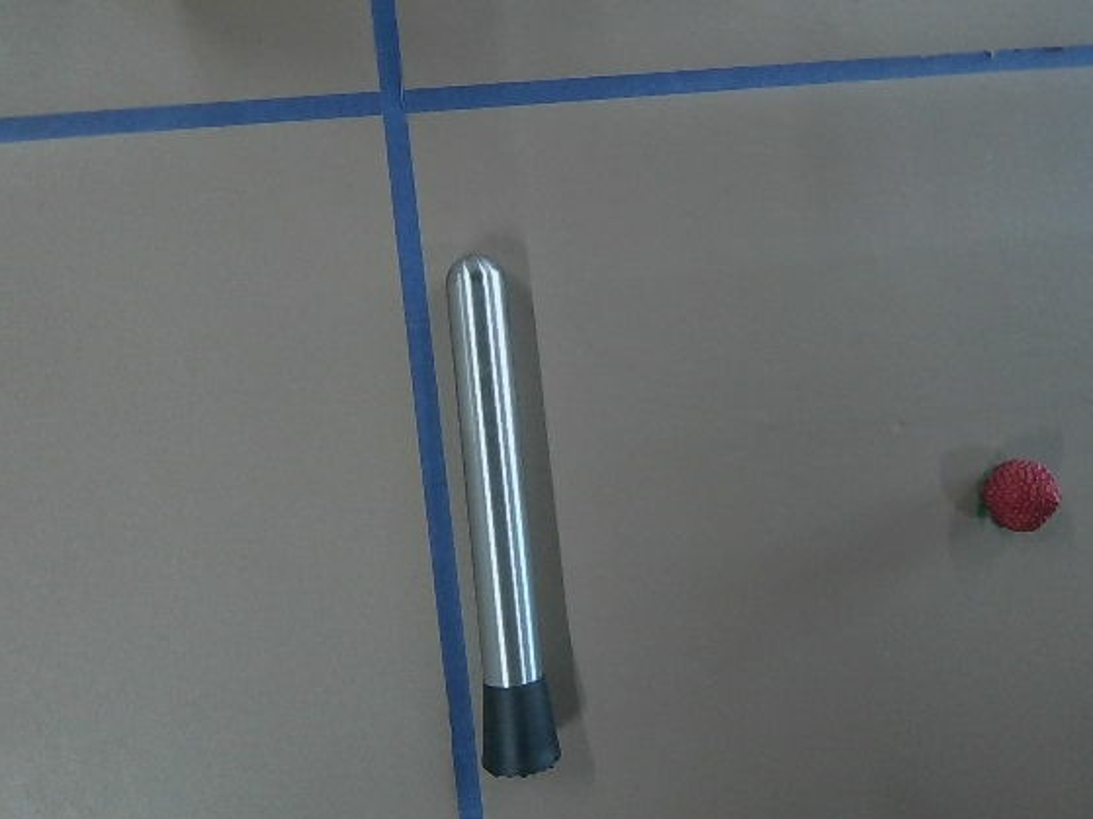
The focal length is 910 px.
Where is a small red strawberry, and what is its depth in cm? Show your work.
Pixel: (1019, 495)
Opposite edges: (995, 520), (1046, 469)
Size in the image = sqrt((1046 - 995)**2 + (520 - 469)**2) = 72 px
Physical size ~ 3.1 cm
Distance = focal length * physical size / size in the image = 910 * 3.1 / 72 = 39.2 cm
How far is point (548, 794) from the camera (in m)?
0.39
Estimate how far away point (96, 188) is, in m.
0.36
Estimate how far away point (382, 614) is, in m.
0.38
